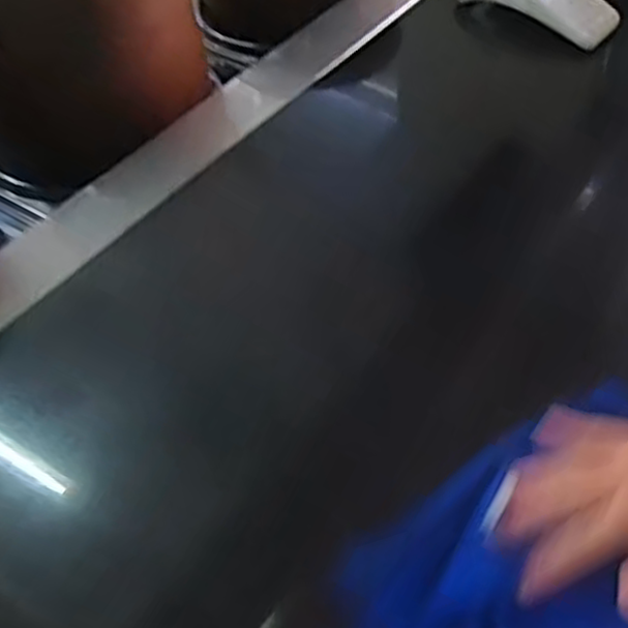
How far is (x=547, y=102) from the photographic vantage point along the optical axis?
1021 mm

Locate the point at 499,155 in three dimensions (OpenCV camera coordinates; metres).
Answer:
(0.285, -0.238, 1.109)

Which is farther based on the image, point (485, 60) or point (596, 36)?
point (485, 60)

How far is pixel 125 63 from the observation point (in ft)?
2.605

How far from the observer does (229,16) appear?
1.016 m

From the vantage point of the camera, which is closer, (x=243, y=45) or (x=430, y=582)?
(x=430, y=582)

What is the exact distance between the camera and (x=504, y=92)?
3.406 feet

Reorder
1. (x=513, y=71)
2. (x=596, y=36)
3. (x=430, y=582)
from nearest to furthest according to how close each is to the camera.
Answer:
(x=430, y=582)
(x=596, y=36)
(x=513, y=71)

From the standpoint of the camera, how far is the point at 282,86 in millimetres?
805

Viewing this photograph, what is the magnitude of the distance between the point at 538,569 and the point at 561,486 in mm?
54

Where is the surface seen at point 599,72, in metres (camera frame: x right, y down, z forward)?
(0.379, -0.317, 0.954)

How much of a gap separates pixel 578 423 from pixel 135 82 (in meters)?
0.575

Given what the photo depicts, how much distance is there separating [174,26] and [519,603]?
2.180 feet

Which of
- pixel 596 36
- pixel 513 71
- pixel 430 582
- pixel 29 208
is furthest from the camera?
pixel 513 71

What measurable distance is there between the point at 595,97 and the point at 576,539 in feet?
2.471

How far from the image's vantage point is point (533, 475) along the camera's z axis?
44.5 cm

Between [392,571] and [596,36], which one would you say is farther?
[596,36]

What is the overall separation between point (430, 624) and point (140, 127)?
0.619 meters

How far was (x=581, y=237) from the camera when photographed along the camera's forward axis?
3.712 ft

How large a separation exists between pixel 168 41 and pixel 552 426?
1.882 ft

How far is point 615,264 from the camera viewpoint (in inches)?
44.73

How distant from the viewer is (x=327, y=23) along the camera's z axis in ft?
2.877

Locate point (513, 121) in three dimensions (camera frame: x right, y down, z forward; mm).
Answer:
(294, -277, 1063)
